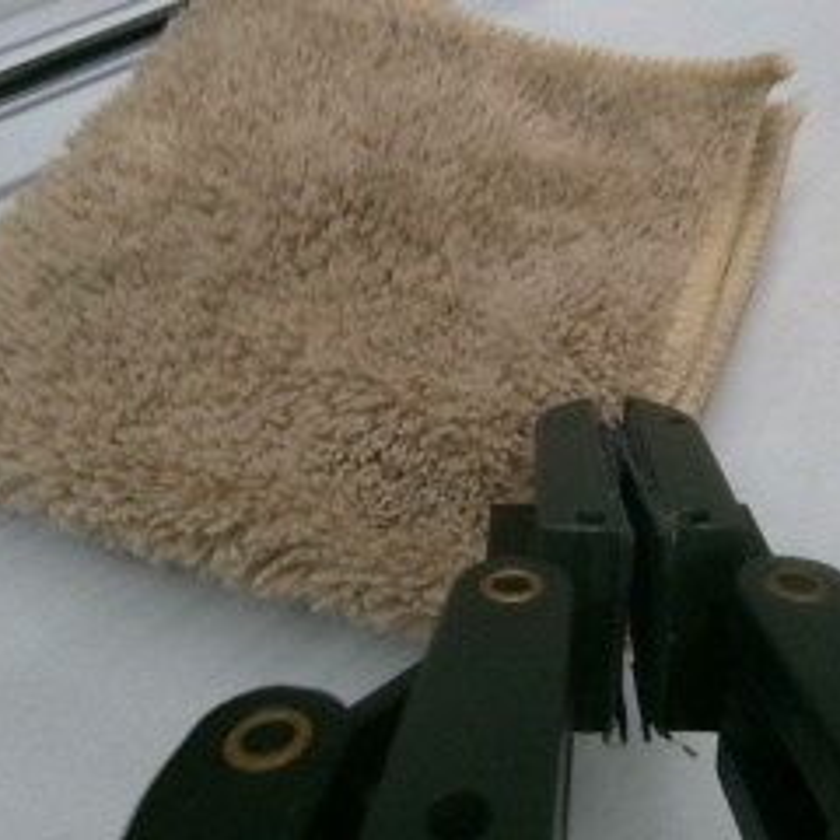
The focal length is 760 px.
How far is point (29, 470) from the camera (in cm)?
9.3
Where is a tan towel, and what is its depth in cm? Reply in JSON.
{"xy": [393, 229], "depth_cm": 14.1}
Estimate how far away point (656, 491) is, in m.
0.082
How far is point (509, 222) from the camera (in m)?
0.145
